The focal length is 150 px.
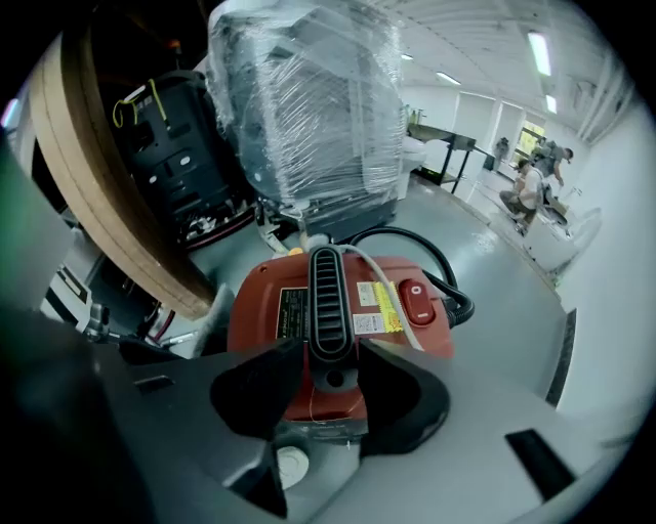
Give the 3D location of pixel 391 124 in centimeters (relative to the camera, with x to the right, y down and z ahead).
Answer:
(24.0, -52.3, 44.7)

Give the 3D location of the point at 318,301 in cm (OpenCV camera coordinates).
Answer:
(-0.7, 3.0, 11.7)

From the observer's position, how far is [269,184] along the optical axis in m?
0.507

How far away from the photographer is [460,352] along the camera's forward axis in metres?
0.433

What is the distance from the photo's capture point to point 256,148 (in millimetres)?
414

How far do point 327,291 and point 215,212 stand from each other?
108.2 centimetres

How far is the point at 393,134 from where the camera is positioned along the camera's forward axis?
0.482m

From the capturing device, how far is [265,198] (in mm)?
617

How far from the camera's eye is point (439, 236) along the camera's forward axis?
31.86 inches

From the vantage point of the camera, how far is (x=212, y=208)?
2.675 feet

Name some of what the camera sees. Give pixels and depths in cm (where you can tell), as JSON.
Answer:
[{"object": "black ribbed handle", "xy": [328, 298], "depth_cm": 11.7}, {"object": "plastic-wrapped machine", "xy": [309, 103]}]

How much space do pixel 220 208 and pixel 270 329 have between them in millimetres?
1081

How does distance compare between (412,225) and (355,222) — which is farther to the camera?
(412,225)

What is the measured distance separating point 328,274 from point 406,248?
2.495ft

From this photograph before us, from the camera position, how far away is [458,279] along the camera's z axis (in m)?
0.622

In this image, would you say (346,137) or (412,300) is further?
(346,137)

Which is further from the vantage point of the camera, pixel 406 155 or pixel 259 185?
pixel 406 155

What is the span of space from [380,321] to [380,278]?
4.2 cm
